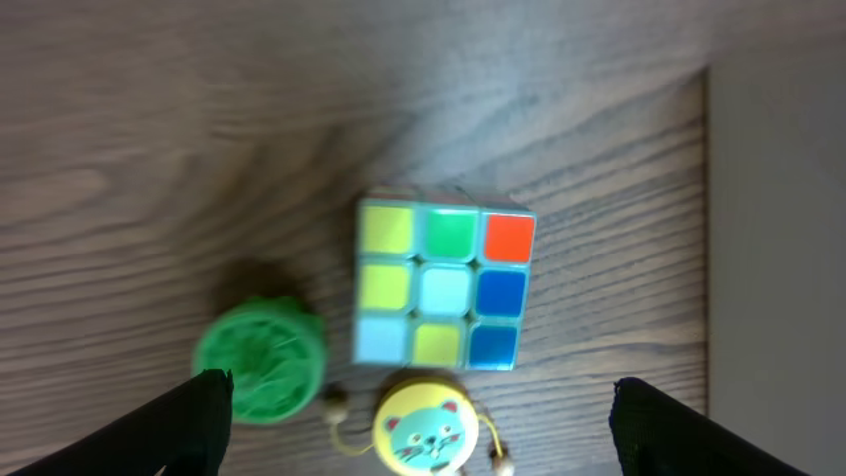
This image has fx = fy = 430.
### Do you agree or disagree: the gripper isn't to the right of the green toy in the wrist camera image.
Disagree

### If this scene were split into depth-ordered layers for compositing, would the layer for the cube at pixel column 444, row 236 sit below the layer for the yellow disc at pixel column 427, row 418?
No

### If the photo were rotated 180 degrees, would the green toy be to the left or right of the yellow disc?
Right

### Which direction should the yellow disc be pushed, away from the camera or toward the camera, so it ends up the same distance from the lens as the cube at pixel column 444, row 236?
Toward the camera

